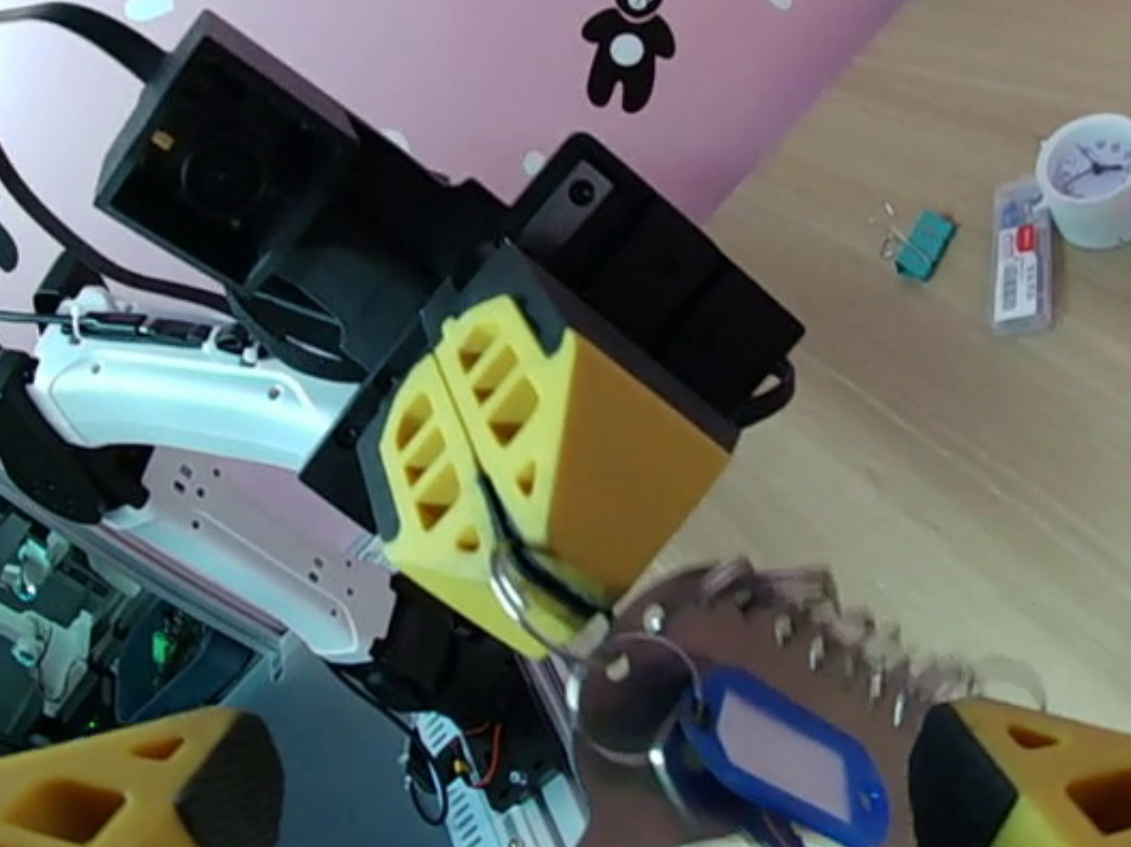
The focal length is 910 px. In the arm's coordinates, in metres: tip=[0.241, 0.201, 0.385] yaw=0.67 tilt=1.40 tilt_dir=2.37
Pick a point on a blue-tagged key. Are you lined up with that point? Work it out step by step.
Blue-tagged key: at (758, 745)
Spot straight below the gripper: (693, 801)
Offset right in the image ≈ 0.006 m
Offset up in the image ≈ 0.008 m
Image right, in the arm's axes = (cos(yaw), sin(yaw)) = (cos(0.67), sin(0.67)) = (0.784, 0.621)
Image up, in the arm's axes = (-sin(yaw), cos(yaw)) = (-0.621, 0.784)
Move = offset right * image right + offset up * image up = 0.006 * (0.784, 0.621) + 0.008 * (-0.621, 0.784) = (0.000, 0.010) m
Target = tip + move = (0.241, 0.201) + (0.000, 0.010) = (0.241, 0.211) m
Length of the move = sqrt(0.000^2 + 0.010^2) = 0.010 m
Lined up (within 0.02 m)? 0.010 < 0.02, so yes
